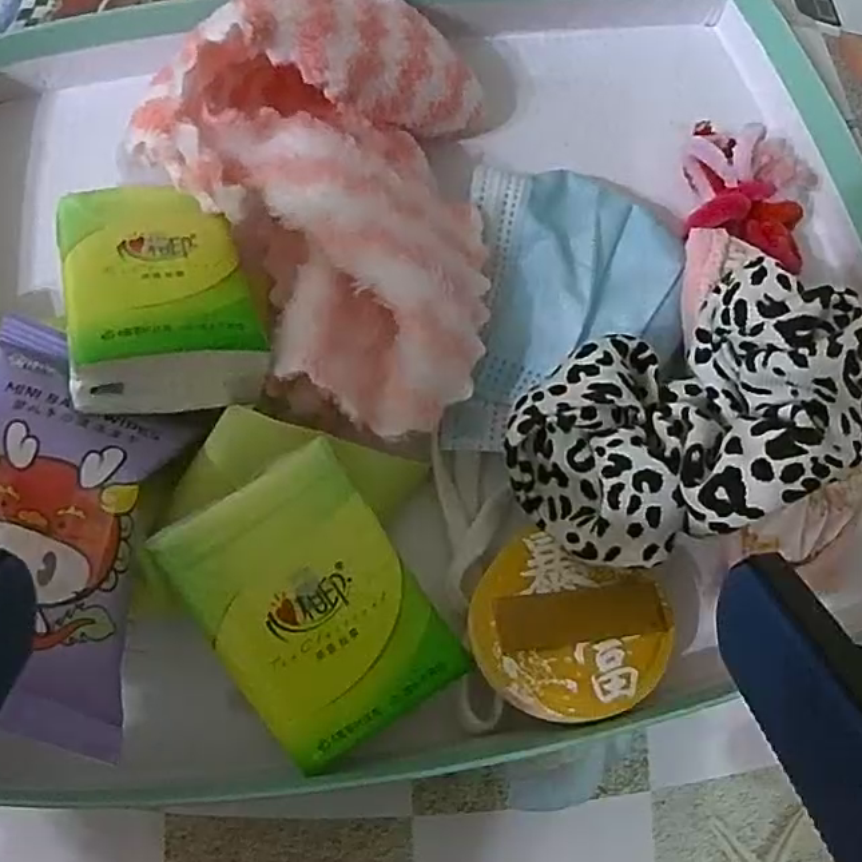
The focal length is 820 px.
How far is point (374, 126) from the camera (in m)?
0.227
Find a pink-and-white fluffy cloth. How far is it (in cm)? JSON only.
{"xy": [290, 116], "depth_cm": 20.3}
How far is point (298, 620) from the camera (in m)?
0.166
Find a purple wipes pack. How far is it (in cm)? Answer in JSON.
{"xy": [38, 479], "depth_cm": 17.0}
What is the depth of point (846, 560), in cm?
19.8
